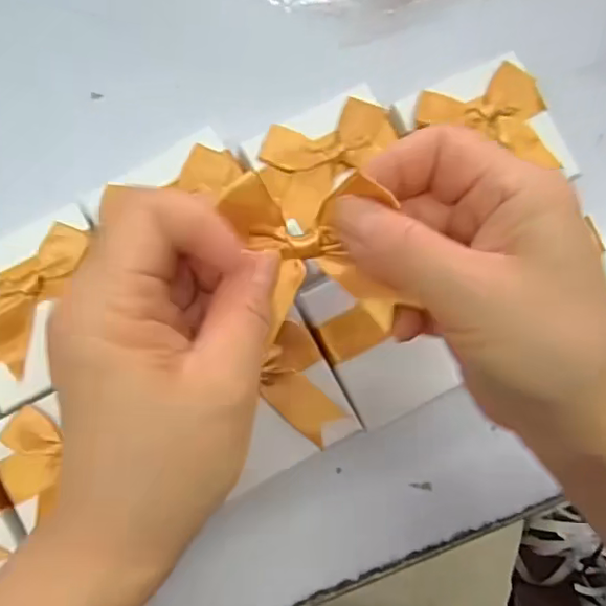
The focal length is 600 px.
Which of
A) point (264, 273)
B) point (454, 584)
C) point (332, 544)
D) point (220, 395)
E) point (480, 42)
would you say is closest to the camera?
point (220, 395)

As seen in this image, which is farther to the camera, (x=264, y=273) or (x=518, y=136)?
(x=518, y=136)

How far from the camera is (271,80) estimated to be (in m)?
0.323

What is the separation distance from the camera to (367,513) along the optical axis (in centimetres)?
28.3

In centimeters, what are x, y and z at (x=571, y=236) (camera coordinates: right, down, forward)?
(7.6, -1.9, 17.7)

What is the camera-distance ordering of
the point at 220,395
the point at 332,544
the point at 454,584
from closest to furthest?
the point at 220,395 < the point at 332,544 < the point at 454,584

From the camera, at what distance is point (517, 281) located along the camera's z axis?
0.173 metres

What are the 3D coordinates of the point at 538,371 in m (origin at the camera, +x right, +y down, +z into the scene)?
(0.066, 0.019, 0.170)

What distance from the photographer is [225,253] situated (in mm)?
178

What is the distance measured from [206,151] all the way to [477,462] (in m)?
0.196

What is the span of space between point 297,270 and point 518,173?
7.3 cm

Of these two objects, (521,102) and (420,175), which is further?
(521,102)

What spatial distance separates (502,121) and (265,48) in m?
0.126

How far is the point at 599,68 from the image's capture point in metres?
0.339

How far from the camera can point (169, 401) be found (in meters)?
0.155

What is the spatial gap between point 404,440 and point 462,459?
0.099ft

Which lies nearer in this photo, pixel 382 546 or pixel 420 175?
pixel 420 175

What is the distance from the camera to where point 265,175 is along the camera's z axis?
0.278 metres

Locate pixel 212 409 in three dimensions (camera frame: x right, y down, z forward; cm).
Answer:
(-2.4, 2.9, 15.8)

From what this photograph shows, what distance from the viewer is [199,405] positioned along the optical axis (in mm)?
157

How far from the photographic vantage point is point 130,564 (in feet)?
0.514

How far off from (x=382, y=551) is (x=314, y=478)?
0.048 meters

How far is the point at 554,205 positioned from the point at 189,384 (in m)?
0.116
